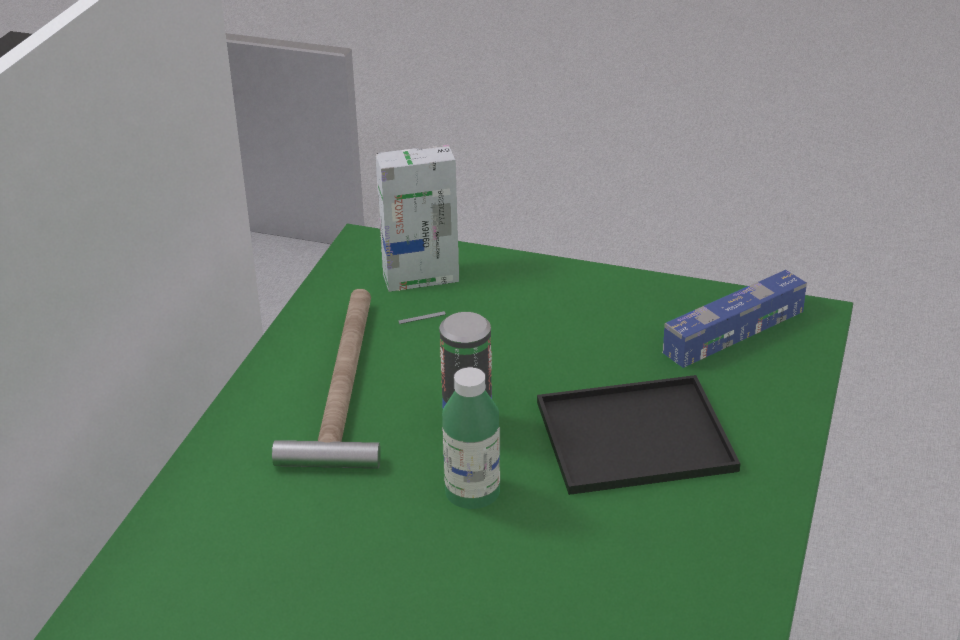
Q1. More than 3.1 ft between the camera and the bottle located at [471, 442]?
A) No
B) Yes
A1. B) Yes

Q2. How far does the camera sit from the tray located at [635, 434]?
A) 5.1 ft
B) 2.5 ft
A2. A) 5.1 ft

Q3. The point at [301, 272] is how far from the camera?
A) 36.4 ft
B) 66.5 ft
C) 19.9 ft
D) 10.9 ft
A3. D) 10.9 ft

